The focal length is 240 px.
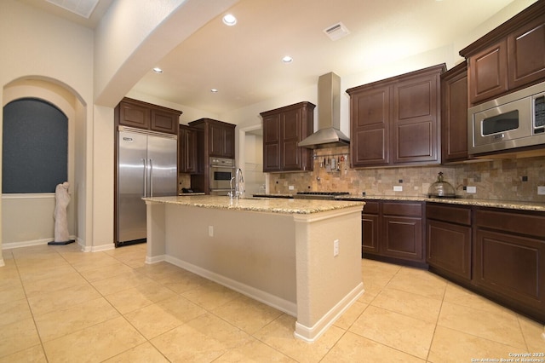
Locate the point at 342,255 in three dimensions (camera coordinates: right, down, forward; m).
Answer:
(0.61, 0.64, 2.11)

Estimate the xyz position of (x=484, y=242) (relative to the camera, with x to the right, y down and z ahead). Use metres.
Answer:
(1.99, 0.57, 2.30)

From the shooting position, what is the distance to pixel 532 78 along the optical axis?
6.64 ft

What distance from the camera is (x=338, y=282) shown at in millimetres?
2037

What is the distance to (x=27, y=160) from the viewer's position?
14.4ft

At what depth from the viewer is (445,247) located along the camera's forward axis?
2.73 metres

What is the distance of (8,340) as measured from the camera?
1675 mm

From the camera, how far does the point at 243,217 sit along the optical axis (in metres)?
2.46

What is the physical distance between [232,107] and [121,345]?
5.46m

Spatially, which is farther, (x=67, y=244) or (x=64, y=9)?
(x=67, y=244)

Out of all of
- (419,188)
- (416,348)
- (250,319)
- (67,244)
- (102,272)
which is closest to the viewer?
(416,348)

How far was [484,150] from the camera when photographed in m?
2.42

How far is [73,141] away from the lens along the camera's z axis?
15.6ft

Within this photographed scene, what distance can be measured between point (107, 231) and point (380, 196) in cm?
446

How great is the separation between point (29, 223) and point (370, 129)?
608 centimetres

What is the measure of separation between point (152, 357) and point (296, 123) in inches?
161

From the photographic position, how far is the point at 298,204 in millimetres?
1971

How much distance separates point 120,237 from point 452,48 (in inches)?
232

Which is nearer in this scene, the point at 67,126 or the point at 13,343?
the point at 13,343

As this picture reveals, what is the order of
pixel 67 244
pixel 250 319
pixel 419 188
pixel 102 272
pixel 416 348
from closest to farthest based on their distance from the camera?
pixel 416 348
pixel 250 319
pixel 102 272
pixel 419 188
pixel 67 244

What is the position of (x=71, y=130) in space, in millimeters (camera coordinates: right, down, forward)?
(-3928, -988, 4770)

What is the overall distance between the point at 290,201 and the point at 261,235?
0.43 m

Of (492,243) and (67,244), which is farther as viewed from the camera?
(67,244)
